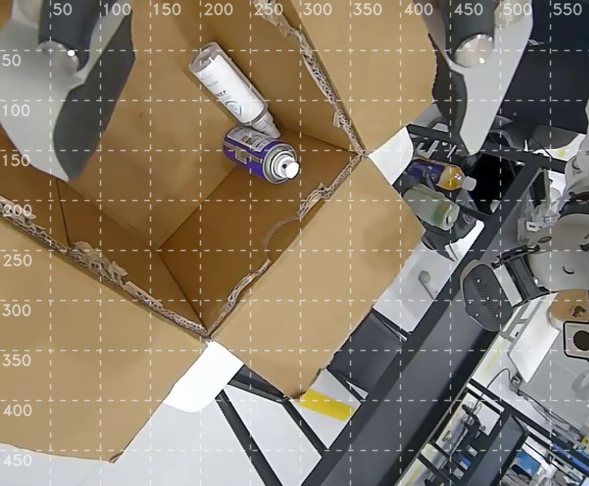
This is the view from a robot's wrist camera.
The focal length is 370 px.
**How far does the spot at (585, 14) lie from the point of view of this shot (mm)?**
The spot at (585, 14) has a depth from the camera of 723 millimetres.

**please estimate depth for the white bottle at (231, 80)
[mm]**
The white bottle at (231, 80) sits 354 millimetres from the camera.

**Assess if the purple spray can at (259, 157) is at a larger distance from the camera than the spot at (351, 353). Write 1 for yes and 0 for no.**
0

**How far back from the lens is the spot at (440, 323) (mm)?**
The spot at (440, 323) has a depth from the camera of 677 millimetres.

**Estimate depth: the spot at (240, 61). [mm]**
Relative to the camera, the spot at (240, 61) sits at a depth of 364 millimetres.

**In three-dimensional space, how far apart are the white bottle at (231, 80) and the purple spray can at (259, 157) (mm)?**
The purple spray can at (259, 157) lies at a distance from the white bottle at (231, 80) of about 83 millimetres.

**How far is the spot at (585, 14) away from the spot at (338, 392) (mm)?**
The direct distance between the spot at (585, 14) and the spot at (338, 392) works out to 1756 millimetres.

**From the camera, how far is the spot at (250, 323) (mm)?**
The distance between the lens and the spot at (250, 323) is 354 millimetres.

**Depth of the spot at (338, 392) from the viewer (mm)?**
As far as I can tell, the spot at (338, 392) is 1960 millimetres from the camera.

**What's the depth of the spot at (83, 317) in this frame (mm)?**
Seen from the camera, the spot at (83, 317) lies at a depth of 248 millimetres.

